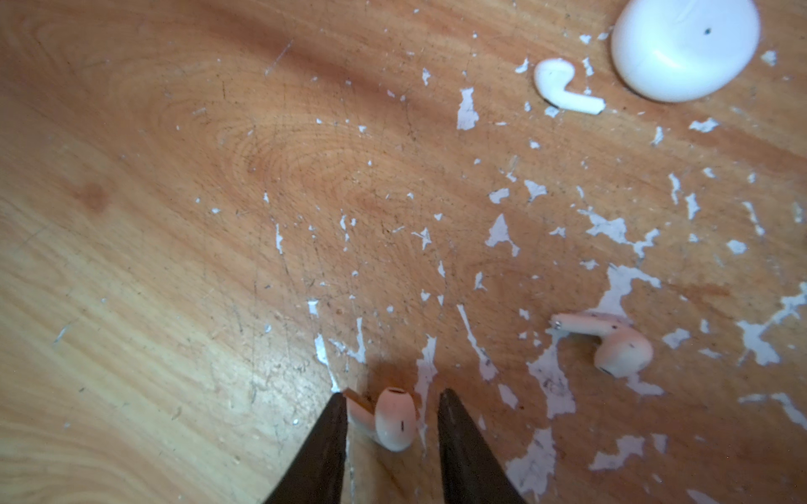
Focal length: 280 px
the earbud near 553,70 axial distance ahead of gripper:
7.2cm.
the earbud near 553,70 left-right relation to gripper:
Right.
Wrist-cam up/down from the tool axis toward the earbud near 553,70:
Up.
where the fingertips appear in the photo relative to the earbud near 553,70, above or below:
Below.
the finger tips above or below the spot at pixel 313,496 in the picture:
Above.
